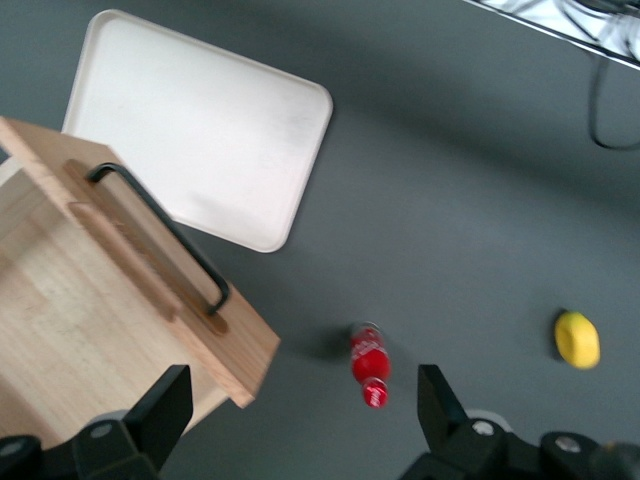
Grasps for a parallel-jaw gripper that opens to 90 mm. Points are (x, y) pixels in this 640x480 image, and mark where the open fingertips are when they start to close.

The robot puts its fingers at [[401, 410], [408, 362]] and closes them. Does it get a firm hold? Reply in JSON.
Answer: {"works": false, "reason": "misses"}

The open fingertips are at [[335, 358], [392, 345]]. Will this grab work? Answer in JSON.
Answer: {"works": false, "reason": "misses"}

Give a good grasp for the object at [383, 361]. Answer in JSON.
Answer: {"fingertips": [[349, 375], [398, 389]]}

